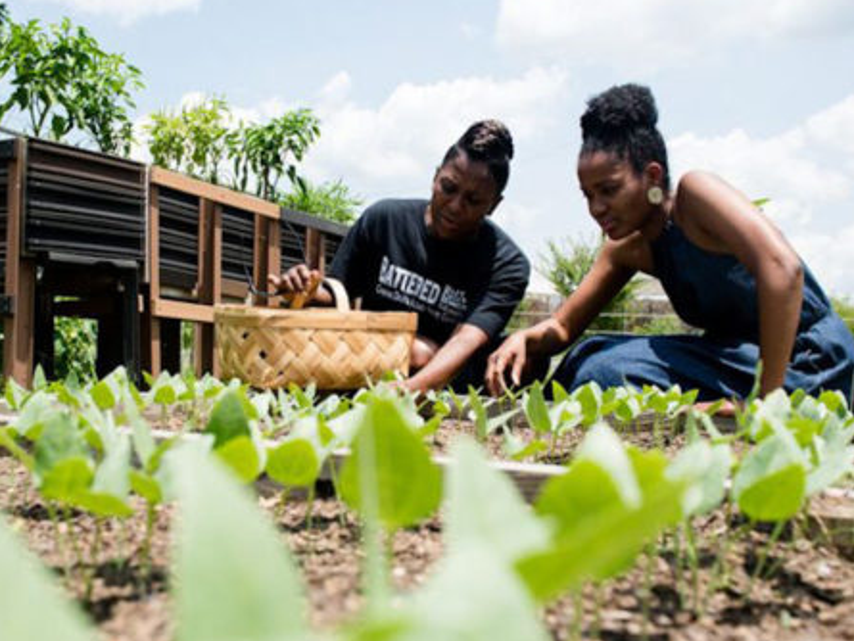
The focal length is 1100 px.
Query: What's the physical length of the wicker basket? Round it.
Result: 0.4 meters
Query: As seen in the photo, which lies farther from the camera: the woman in black t-shirt or the wicker basket?
Result: The woman in black t-shirt
Query: What's the woman in black t-shirt's width? Round it.
Result: 0.4 meters
